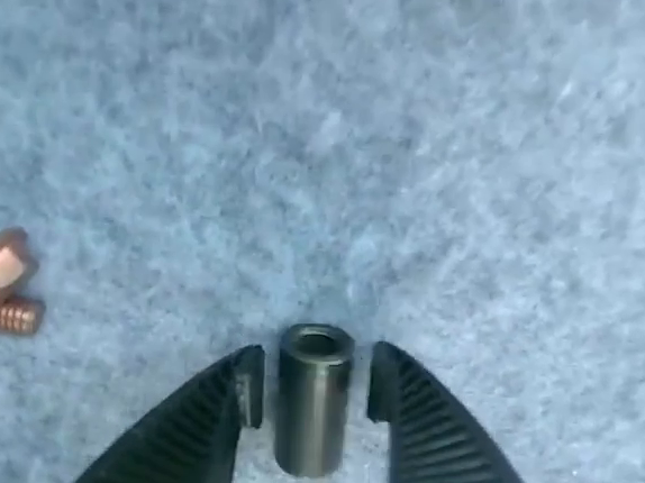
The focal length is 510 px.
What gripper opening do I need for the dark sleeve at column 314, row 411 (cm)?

Approximately 1.5cm

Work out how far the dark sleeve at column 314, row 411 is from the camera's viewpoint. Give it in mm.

Approximately 108mm

